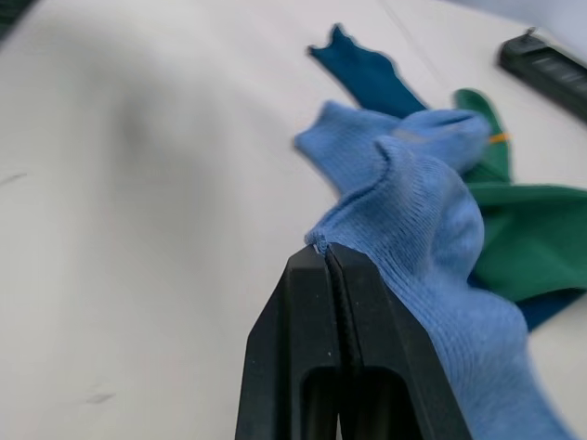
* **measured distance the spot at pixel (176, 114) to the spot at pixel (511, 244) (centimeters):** 22
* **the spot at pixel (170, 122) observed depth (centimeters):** 23
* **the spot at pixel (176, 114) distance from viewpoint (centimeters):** 23
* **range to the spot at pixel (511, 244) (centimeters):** 20
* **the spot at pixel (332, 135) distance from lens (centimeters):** 24
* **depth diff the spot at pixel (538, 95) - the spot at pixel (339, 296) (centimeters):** 39
